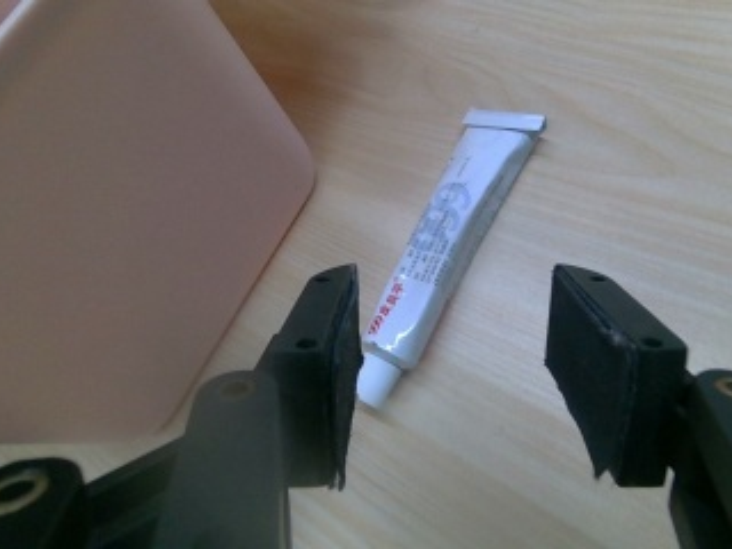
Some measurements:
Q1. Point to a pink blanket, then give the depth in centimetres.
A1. I can't see the pink blanket here.

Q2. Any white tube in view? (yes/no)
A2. Yes.

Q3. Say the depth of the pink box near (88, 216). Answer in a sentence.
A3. It's about 14.3cm away.

